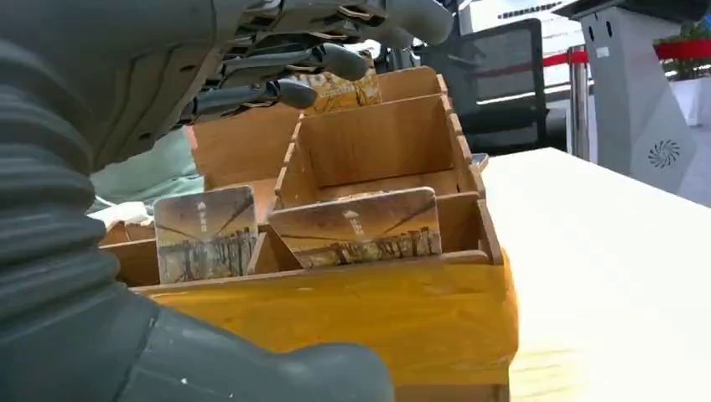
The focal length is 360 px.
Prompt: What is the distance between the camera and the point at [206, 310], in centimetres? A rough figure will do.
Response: Around 16 centimetres.

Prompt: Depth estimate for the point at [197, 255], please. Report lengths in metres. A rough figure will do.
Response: Its depth is about 0.18 metres.

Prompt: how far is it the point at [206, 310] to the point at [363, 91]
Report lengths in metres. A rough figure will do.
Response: Just about 0.17 metres.

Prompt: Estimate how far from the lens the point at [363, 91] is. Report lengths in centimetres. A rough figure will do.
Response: The depth is 25 centimetres.

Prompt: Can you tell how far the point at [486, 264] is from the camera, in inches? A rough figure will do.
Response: I'd say 5 inches.

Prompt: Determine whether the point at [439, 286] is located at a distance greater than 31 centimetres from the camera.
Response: Nope.

